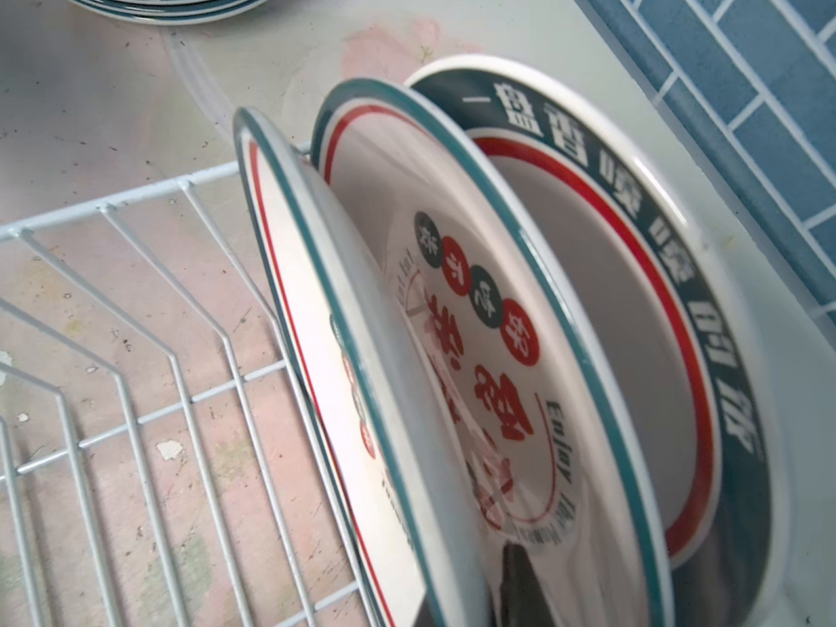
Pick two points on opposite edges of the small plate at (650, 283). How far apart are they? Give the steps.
Physical span ≈ 13.2 cm
Edges: (513, 62), (768, 605)
Apparent span = √((768 - 513)² + (605 - 62)²) = 600 px
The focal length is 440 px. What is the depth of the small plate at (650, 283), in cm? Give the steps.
Distance = focal length × physical span / apparent span = 440 × 13.2 / 600 = 9.7 cm
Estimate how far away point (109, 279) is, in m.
0.258
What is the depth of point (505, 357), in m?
0.130
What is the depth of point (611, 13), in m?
0.394
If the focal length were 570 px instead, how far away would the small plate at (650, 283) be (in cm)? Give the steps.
Distance = focal length × physical span / apparent span = 570 × 13.2 / 600 = 12.5 cm
